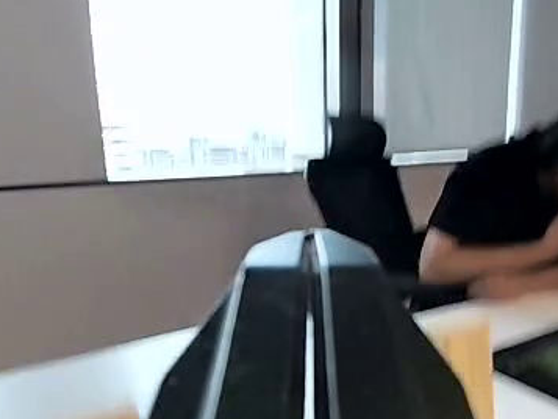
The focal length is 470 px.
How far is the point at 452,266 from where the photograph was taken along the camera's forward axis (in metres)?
0.958

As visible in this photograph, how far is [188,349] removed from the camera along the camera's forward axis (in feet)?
0.222

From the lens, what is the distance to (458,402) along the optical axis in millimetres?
61

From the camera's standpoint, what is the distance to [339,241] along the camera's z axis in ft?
0.284

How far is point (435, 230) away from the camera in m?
1.017

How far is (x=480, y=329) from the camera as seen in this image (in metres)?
0.260

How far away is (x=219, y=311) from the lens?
2.82 inches

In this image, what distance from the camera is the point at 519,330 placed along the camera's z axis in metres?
0.788

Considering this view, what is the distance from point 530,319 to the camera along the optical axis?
832mm

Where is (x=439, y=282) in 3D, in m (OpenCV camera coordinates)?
(0.340, 0.153, 0.981)
